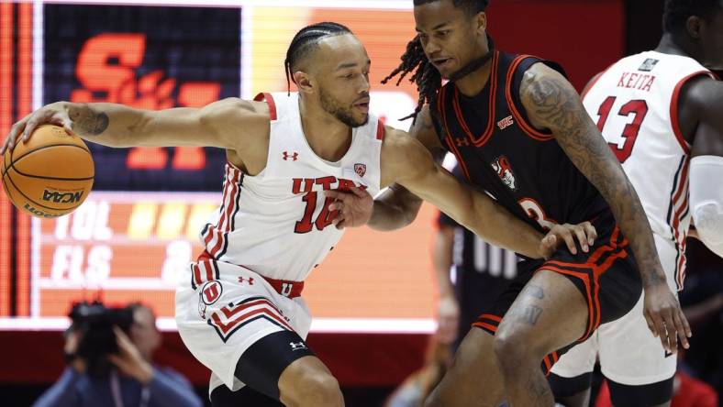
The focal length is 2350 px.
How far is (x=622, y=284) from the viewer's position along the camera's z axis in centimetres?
830

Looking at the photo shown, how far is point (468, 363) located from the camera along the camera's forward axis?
28.1ft

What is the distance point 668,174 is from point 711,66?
0.80 metres

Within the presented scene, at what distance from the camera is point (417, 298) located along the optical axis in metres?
14.4

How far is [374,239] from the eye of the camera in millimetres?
14437

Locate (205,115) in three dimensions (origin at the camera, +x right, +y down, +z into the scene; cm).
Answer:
(-56, -32, 839)

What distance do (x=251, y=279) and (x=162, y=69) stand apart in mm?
5716

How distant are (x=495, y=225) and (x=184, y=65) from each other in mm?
5632

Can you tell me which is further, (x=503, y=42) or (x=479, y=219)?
(x=503, y=42)

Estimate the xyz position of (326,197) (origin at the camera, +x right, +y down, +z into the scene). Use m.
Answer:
(-0.13, -0.02, 8.77)

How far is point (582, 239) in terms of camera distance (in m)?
8.18

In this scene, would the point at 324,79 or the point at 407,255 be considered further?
the point at 407,255

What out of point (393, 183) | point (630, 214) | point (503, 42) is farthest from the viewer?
point (503, 42)

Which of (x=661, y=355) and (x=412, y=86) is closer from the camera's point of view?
(x=661, y=355)

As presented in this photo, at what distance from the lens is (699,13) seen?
949 centimetres

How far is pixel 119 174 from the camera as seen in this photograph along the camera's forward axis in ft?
46.0

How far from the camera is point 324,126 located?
8.72m

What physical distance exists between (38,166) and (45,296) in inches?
238

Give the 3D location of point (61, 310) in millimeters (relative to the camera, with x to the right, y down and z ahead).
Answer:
(-1799, 642, 14102)

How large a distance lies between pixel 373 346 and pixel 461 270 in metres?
0.71

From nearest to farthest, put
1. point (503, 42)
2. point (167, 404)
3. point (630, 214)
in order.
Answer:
point (630, 214), point (167, 404), point (503, 42)

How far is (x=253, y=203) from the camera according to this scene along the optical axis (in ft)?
28.5

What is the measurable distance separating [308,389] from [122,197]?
20.9 ft
